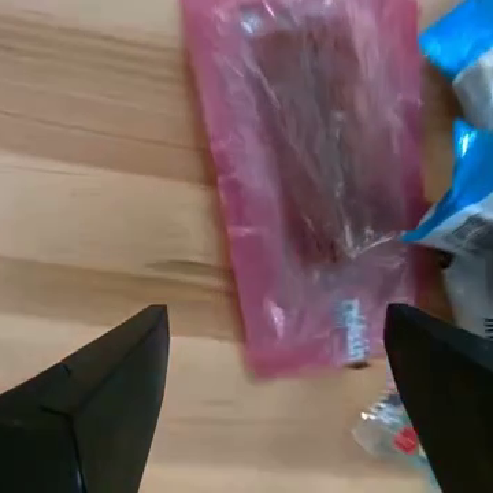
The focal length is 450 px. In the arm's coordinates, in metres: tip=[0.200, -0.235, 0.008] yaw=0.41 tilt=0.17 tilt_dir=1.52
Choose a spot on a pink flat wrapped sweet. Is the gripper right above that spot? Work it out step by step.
Pink flat wrapped sweet: pixel (304, 165)
Where the gripper would land: (276, 304)
Gap right in the image: about 0.006 m
Gap up in the image: about 0.038 m
Image right, in the arm's axes = (cos(yaw), sin(yaw)) = (cos(0.41), sin(0.41)) = (0.917, 0.399)
Image up, in the arm's axes = (-sin(yaw), cos(yaw)) = (-0.399, 0.917)
Move = gap right * image right + gap up * image up = 0.006 * (0.917, 0.399) + 0.038 * (-0.399, 0.917) = (-0.010, 0.037) m
New position = tip + move = (0.200, -0.235) + (-0.010, 0.037) = (0.190, -0.198) m
Distance to move = sqrt((-0.010)^2 + 0.037^2) = 0.038 m
Lined up (within 0.02 m)? 0.038 >= 0.02, so no
